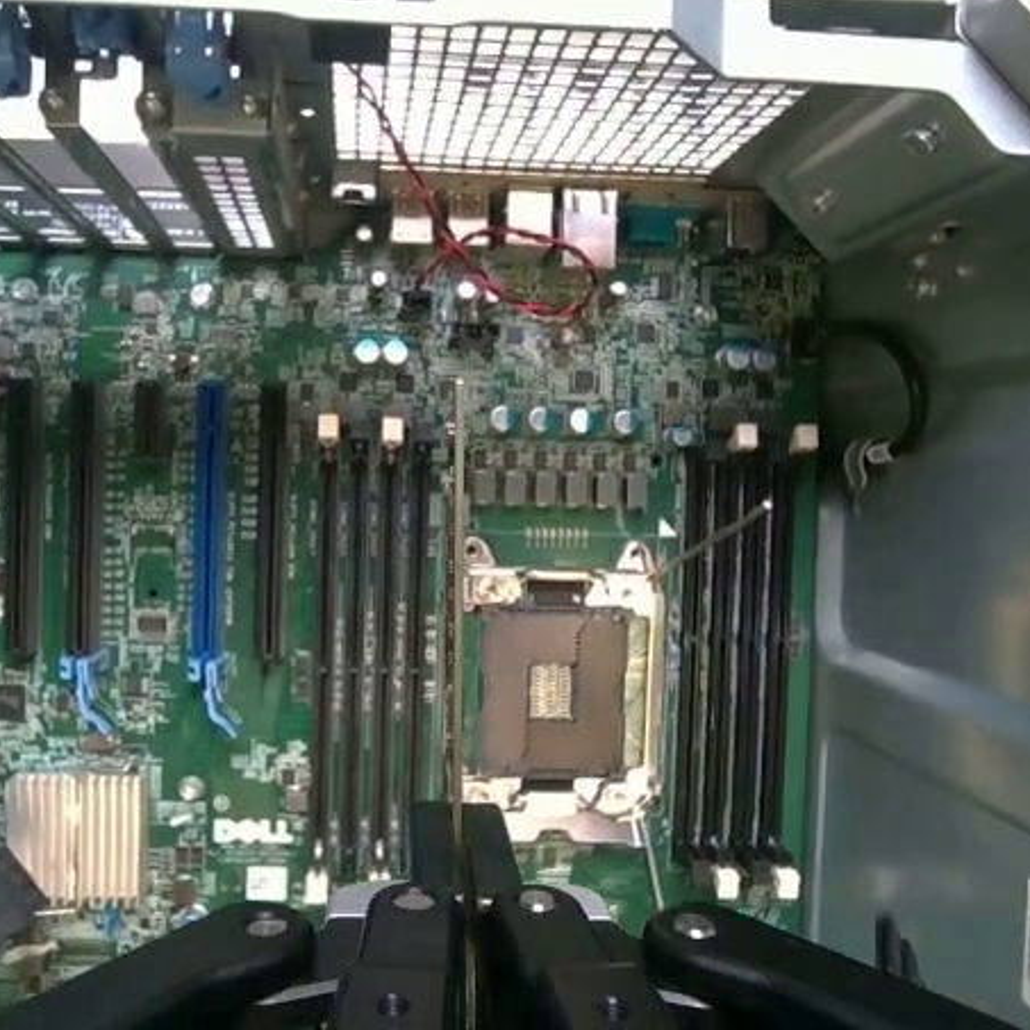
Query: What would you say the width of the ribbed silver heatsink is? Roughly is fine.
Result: 46 mm.
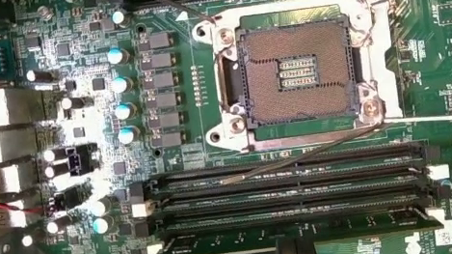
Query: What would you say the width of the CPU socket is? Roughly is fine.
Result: 58 mm.
